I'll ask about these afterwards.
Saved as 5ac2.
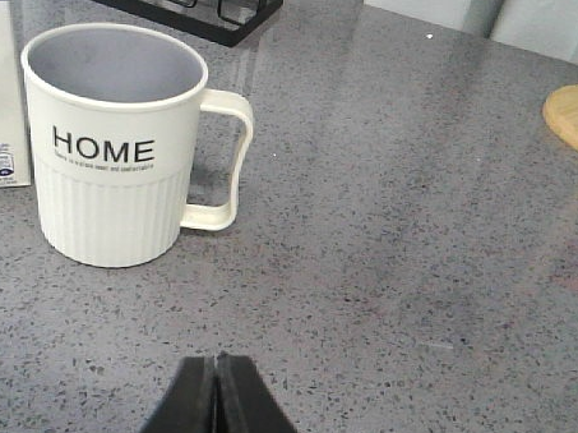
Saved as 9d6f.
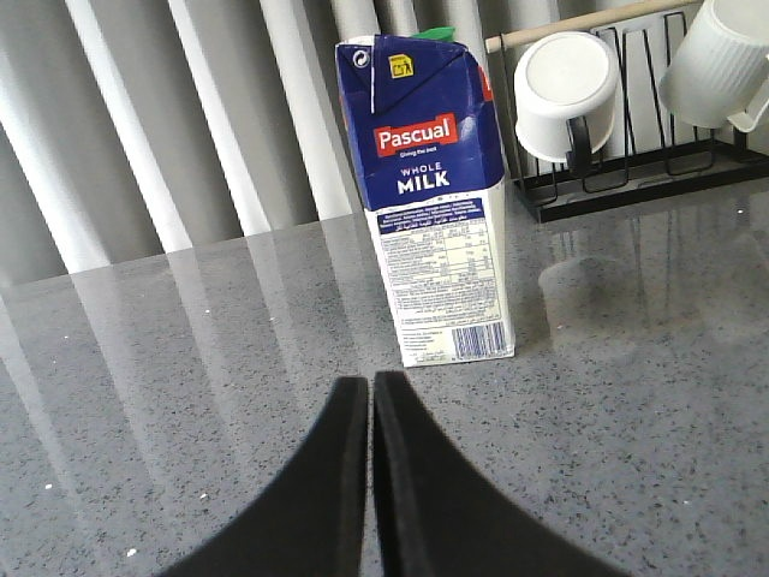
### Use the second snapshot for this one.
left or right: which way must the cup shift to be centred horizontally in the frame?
left

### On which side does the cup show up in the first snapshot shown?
left

